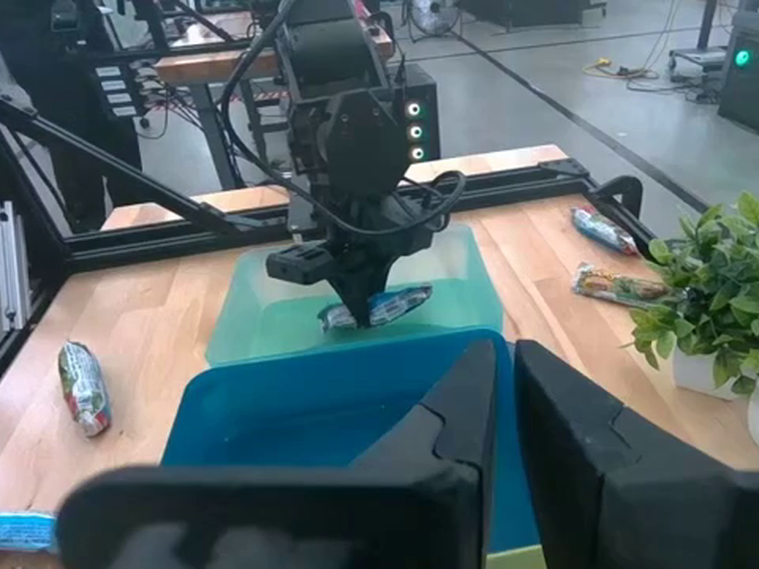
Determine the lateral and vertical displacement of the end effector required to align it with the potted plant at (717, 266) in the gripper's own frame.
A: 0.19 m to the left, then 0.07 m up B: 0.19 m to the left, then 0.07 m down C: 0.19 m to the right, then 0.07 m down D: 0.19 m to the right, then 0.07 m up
C: 0.19 m to the right, then 0.07 m down
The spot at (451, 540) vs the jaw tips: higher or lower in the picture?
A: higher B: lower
B: lower
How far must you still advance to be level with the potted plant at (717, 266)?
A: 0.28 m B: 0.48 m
A: 0.28 m
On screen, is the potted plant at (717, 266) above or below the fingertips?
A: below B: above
B: above
